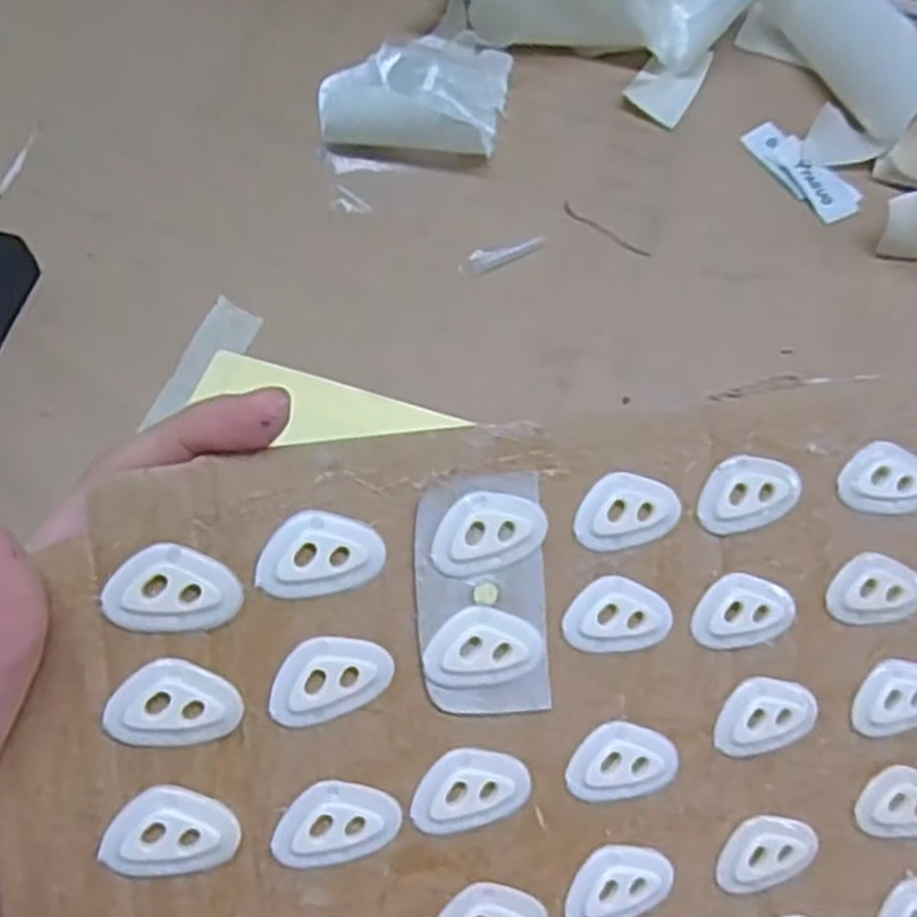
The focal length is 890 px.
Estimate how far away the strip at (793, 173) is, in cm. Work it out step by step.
Endpoints: (755, 127), (851, 215)
Real size ~ 6.2 cm
Apparent size = sqrt((851 - 755)**2 + (215 - 127)**2) = 130 px
Distance = focal length * real size / apparent size = 890 * 6.2 / 130 = 42.4 cm
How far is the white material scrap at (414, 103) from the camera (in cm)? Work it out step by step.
Endpoints: (319, 87), (505, 100)
Real size ~ 8.8 cm
Apparent size = sqrt((505 - 319)**2 + (100 - 87)**2) = 186 px
Distance = focal length * real size / apparent size = 890 * 8.8 / 186 = 42.1 cm
